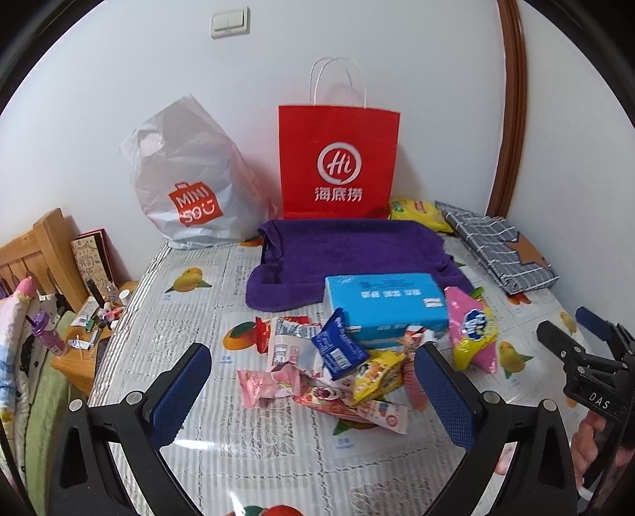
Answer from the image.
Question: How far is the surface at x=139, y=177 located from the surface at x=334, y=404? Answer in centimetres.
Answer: Between the surface at x=139, y=177 and the surface at x=334, y=404, the distance is 47 cm.

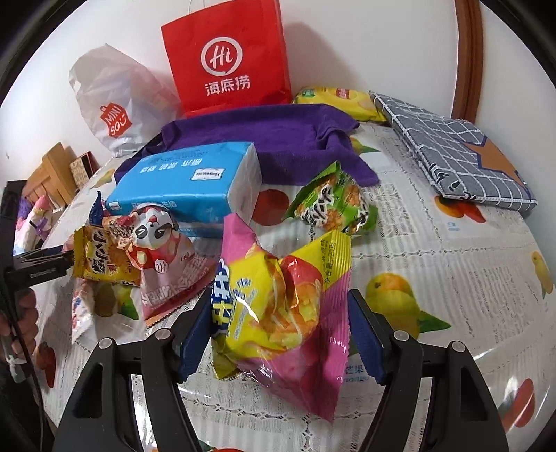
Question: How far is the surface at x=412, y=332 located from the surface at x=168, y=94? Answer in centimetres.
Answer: Between the surface at x=412, y=332 and the surface at x=168, y=94, the distance is 59 cm.

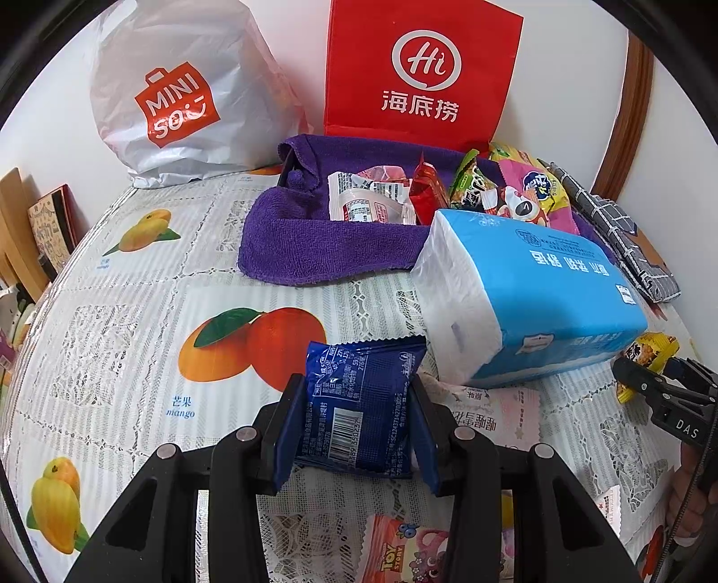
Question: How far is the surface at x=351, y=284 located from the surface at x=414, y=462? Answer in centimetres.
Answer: Between the surface at x=351, y=284 and the surface at x=414, y=462, the distance is 11 cm.

